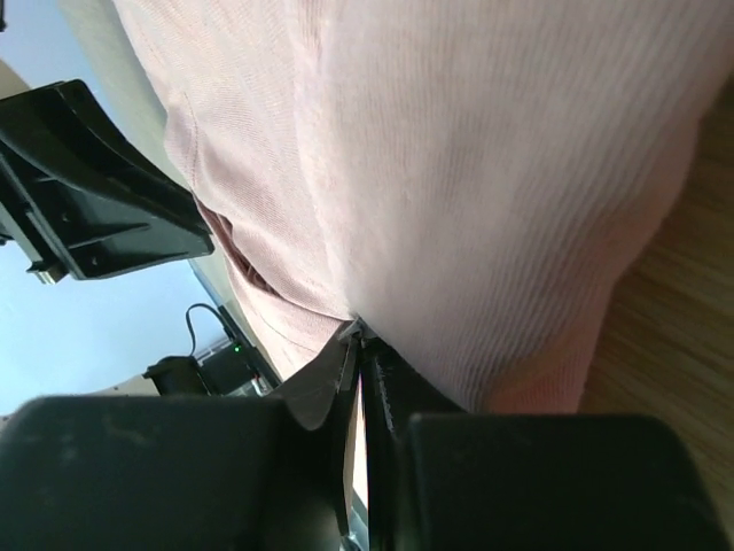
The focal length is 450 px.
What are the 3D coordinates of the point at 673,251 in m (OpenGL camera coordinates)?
(0.037, 0.003, -0.054)

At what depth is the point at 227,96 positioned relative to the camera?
14.3 centimetres

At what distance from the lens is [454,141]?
0.073 metres

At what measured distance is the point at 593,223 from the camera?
0.189ft

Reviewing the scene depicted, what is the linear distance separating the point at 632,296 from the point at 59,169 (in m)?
0.264

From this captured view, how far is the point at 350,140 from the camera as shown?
0.097m

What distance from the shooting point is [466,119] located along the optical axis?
6.9 centimetres

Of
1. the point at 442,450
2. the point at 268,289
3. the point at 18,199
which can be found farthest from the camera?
the point at 18,199

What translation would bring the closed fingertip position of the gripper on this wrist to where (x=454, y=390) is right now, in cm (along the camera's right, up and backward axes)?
(2.1, -0.7, 5.4)

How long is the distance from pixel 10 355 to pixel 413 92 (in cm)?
94.0

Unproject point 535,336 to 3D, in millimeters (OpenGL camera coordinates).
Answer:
(28, -10, -76)

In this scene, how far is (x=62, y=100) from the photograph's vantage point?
0.250 metres

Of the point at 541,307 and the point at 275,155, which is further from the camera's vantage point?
the point at 275,155

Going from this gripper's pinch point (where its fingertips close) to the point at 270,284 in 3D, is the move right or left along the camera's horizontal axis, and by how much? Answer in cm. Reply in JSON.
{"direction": "left", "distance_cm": 3.8}

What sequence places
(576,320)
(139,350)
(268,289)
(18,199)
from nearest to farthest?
1. (576,320)
2. (268,289)
3. (18,199)
4. (139,350)

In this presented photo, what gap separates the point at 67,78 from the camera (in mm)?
611

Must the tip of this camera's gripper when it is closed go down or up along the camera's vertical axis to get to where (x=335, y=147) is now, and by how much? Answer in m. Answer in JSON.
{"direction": "up", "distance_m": 0.047}

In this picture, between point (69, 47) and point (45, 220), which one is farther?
point (69, 47)

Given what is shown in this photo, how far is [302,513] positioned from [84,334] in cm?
93.9

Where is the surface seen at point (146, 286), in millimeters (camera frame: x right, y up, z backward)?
(-426, -22, -855)

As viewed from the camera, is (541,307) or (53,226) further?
(53,226)

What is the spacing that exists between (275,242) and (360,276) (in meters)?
0.055

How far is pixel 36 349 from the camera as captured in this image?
30.87 inches

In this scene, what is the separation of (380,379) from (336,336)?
33 millimetres

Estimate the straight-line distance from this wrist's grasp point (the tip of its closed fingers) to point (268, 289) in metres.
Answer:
0.063

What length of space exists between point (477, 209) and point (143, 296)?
35.77 inches

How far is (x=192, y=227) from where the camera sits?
252mm
